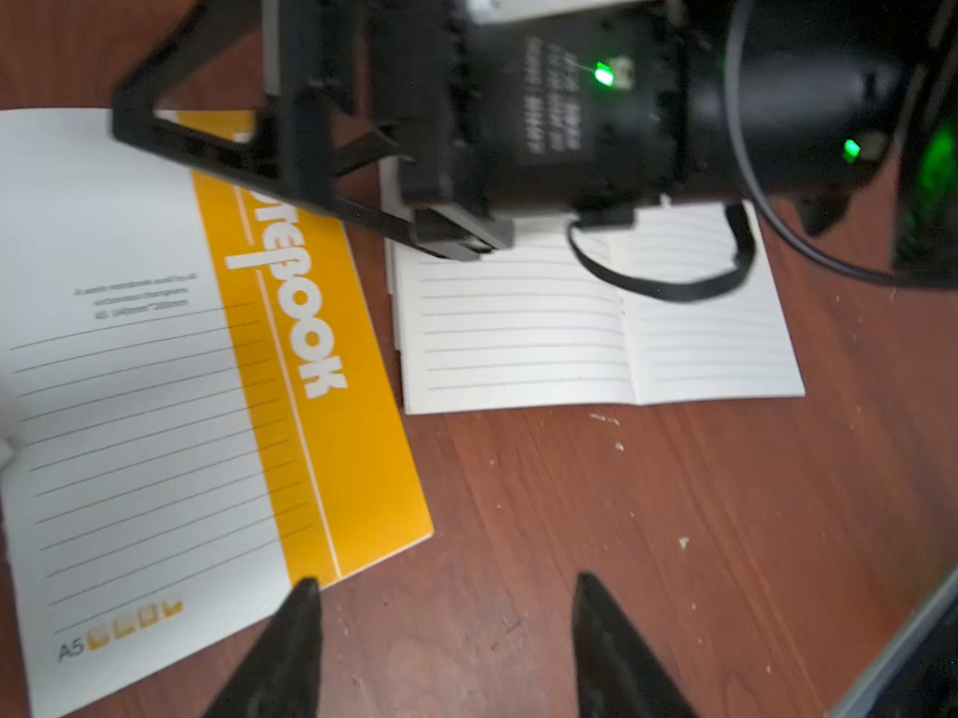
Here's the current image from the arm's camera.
Prompt: If you number the objects in this photo along a horizontal line so that the lined page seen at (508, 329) gets a larger number than the notebook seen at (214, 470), do you start counting from the right or left?
Response: left

Prompt: Which has fewer pixel columns between it and the image's right edge: the notebook or the lined page?
Response: the lined page

Prompt: Would the lined page have a smaller row number than the notebook in an image array where row 0 is the top?
Response: yes

Prompt: Suppose the image is rotated 180 degrees. Which of the notebook or the lined page would end up nearer the bottom edge?
Response: the lined page

